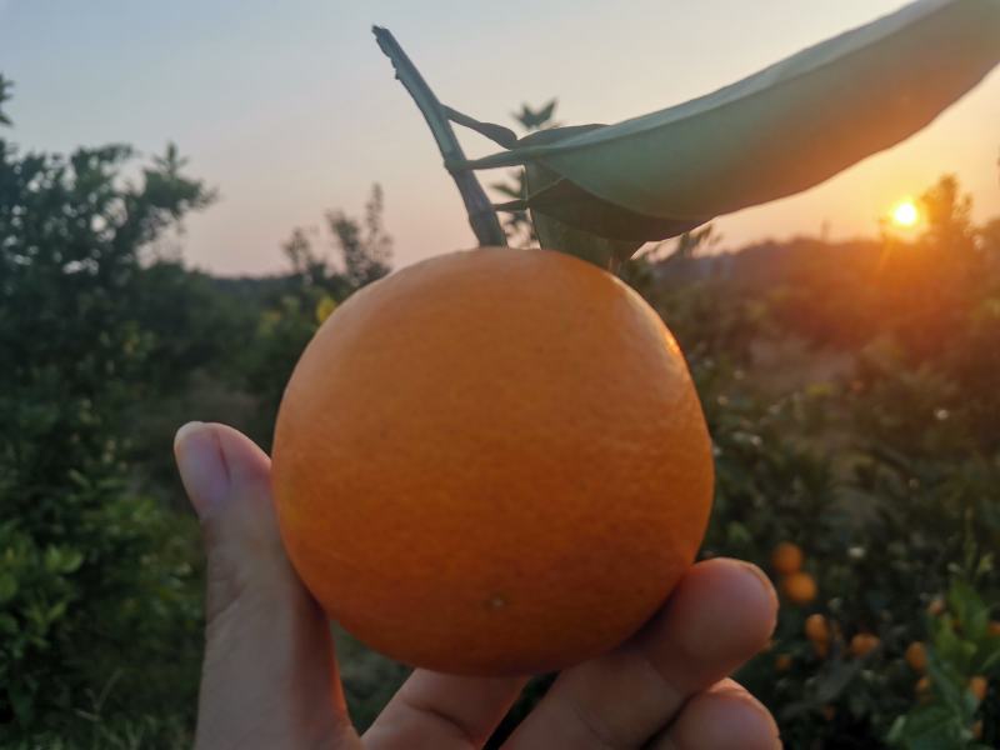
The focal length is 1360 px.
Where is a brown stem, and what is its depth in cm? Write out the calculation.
Position in the image: (444, 141)
Edges: (379, 26), (499, 244)
Span in the image = √((499 − 379)² + (244 − 26)²) = 249 px
Physical span ≈ 4.4 cm
Depth = focal length × physical span ÷ span in the image = 1360 × 4.4 ÷ 249 = 24.0 cm
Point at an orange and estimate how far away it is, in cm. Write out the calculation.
Position in the image: (494, 461)
Edges: (280, 510), (704, 420)
Span in the image = √((704 − 280)² + (510 − 420)²) = 433 px
Physical span ≈ 7.1 cm
Depth = focal length × physical span ÷ span in the image = 1360 × 7.1 ÷ 433 = 22.3 cm
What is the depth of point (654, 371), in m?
0.228
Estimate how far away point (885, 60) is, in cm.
21.0
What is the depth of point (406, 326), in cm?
22.4
